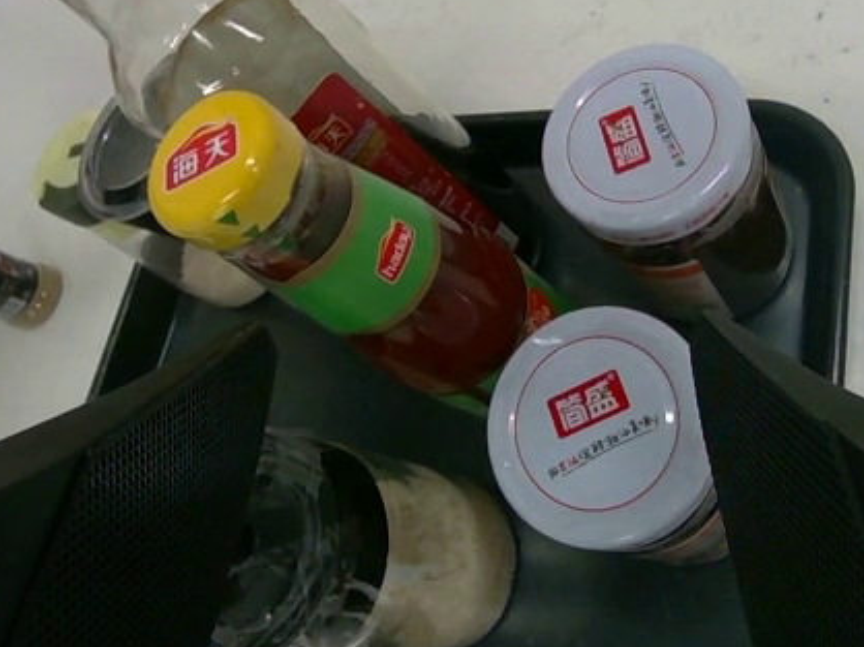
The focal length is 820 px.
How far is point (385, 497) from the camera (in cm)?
23.6
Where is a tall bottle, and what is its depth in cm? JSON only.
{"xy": [203, 13], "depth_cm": 20.0}
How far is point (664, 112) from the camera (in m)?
0.234
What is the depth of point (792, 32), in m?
0.336
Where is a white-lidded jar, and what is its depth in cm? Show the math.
Pixel: (594, 433)
Edge pixels: (572, 313), (618, 551)
Size in the image = sqrt((618 - 572)**2 + (551 - 313)**2) = 242 px
Actual size ~ 6.1 cm
Distance from the camera = focal length * actual size / size in the image = 820 * 6.1 / 242 = 20.7 cm
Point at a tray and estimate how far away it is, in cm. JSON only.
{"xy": [621, 635], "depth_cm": 27.1}
